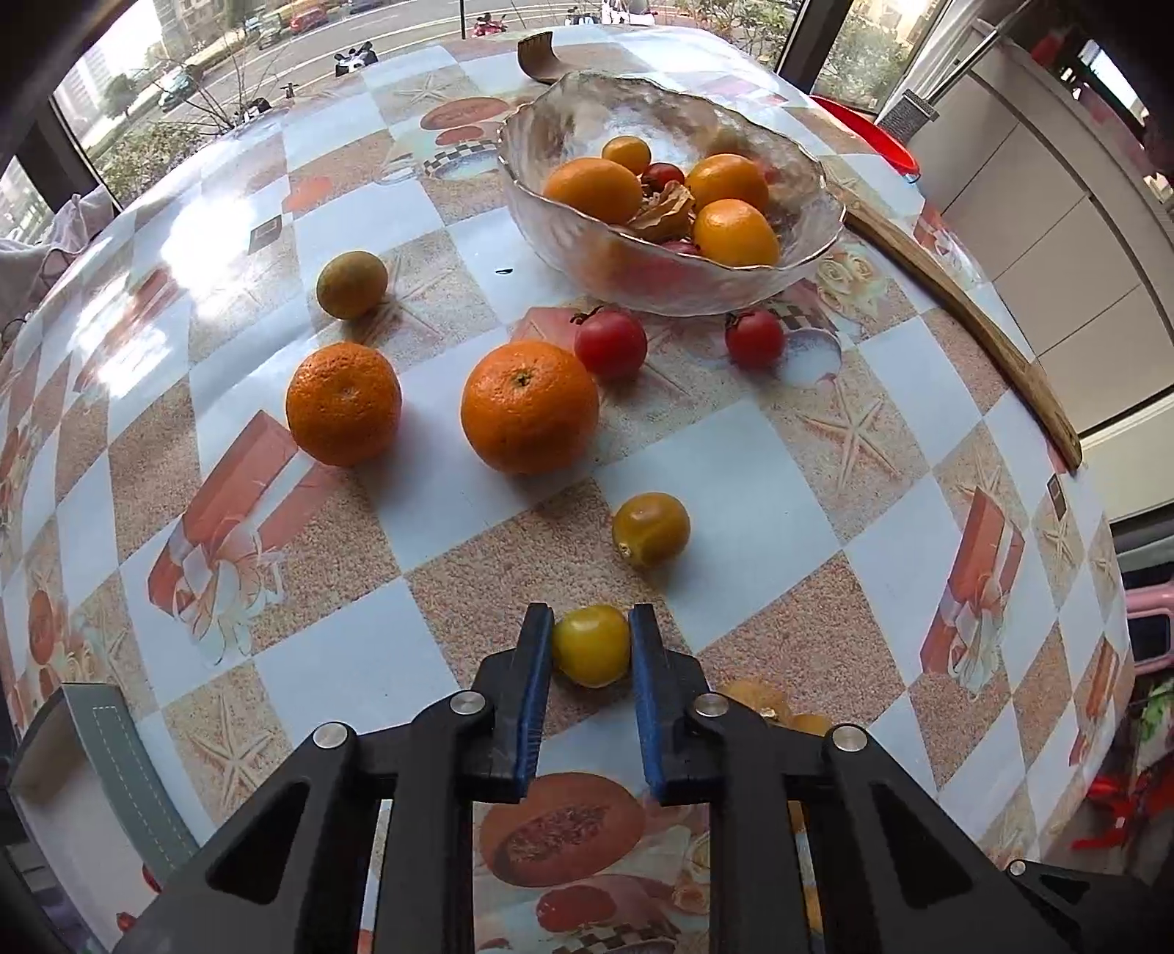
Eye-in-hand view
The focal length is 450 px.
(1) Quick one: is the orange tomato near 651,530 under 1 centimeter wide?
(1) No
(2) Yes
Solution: (1) No
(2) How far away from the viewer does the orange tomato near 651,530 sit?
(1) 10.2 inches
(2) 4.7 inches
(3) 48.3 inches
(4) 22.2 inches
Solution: (2) 4.7 inches
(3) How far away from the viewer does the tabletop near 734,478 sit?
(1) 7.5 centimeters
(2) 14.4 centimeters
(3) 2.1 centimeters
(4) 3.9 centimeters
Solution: (2) 14.4 centimeters
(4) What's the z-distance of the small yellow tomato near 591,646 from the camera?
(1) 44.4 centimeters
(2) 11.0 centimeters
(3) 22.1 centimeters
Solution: (2) 11.0 centimeters
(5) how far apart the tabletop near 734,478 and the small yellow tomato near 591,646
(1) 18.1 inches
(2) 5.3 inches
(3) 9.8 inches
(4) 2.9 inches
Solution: (4) 2.9 inches
